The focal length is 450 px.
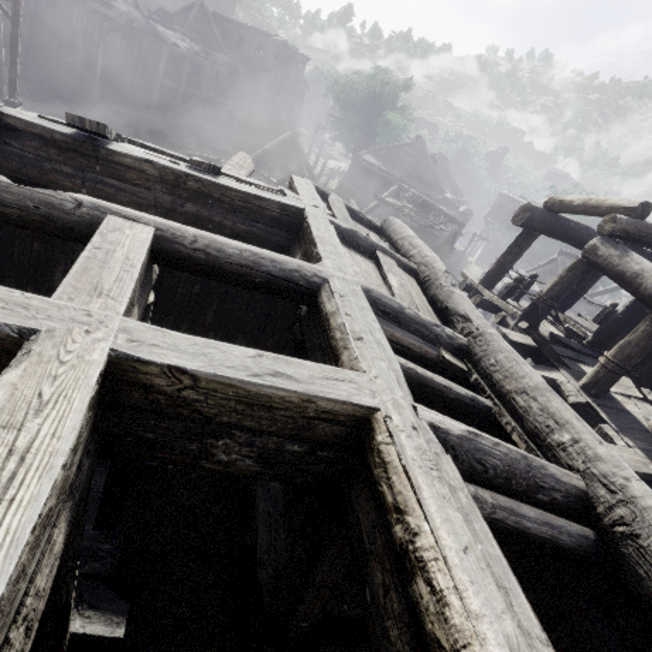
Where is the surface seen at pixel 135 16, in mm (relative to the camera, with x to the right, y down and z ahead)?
(-13582, -21794, 32072)

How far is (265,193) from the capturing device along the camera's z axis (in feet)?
22.5

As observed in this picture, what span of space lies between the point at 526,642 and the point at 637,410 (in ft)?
26.1

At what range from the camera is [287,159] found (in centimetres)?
3482

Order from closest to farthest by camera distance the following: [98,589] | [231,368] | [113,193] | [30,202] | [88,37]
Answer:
[231,368]
[30,202]
[98,589]
[113,193]
[88,37]

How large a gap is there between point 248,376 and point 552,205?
10394mm

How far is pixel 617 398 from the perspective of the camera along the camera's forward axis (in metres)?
8.53

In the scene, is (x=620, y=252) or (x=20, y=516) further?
(x=620, y=252)

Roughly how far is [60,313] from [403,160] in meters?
45.6

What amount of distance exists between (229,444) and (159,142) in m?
37.3

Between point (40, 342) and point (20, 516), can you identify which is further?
point (40, 342)

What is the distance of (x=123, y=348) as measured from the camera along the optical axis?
2.52 m

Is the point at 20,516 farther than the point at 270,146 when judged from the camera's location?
No

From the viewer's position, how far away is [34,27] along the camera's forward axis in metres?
31.0

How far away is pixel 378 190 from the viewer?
45.5 metres

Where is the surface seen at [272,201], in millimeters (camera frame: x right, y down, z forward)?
(-817, -1824, 6707)

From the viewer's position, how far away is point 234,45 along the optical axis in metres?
45.4

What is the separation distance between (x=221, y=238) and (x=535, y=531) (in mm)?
3667

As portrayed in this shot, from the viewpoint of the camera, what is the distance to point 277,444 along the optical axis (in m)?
3.00

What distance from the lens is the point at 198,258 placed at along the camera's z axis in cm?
431

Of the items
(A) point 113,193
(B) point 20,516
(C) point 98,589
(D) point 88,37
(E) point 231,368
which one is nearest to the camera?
(B) point 20,516

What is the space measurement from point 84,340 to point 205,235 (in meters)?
2.18

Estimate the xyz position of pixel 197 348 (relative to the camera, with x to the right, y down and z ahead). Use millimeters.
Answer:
(-821, 145, 2807)
